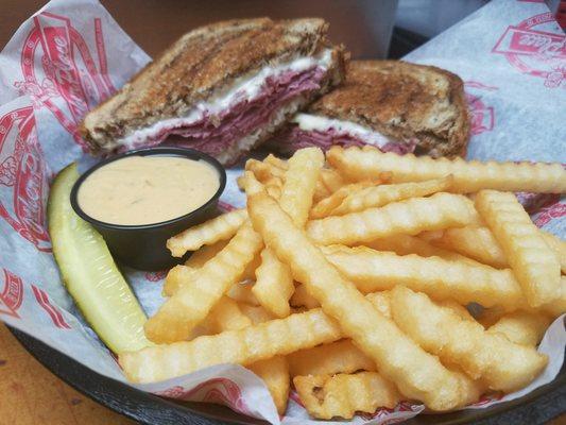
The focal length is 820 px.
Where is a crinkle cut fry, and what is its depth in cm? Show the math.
Position in the image: (359, 317)
Opposite edges: (246, 187), (452, 406)
Span in the image = sqrt((452 - 246)**2 + (406 - 187)**2) = 301 px
Actual span ~ 9.3 cm
Distance = focal length * actual span / span in the image = 820 * 9.3 / 301 = 25.3 cm
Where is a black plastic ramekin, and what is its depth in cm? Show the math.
Position in the image: (154, 234)
Opposite edges: (109, 249), (220, 165)
Span in the image = sqrt((220 - 109)**2 + (249 - 165)**2) = 139 px
Actual span ~ 5.5 cm
Distance = focal length * actual span / span in the image = 820 * 5.5 / 139 = 32.4 cm
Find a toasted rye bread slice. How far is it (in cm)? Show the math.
Position in the image: (201, 71)
Opposite edges: (80, 129), (322, 20)
Span in the image = sqrt((322 - 80)**2 + (129 - 20)**2) = 265 px
Actual span ~ 12.7 cm
Distance = focal length * actual span / span in the image = 820 * 12.7 / 265 = 39.3 cm
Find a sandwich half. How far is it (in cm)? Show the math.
Position in the image: (221, 88)
Opposite edges: (83, 135), (340, 48)
Span in the image = sqrt((340 - 83)**2 + (135 - 48)**2) = 271 px
Actual span ~ 13.0 cm
Distance = focal length * actual span / span in the image = 820 * 13.0 / 271 = 39.3 cm
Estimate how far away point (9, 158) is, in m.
0.331
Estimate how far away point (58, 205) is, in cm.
34.2
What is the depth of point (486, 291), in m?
0.264
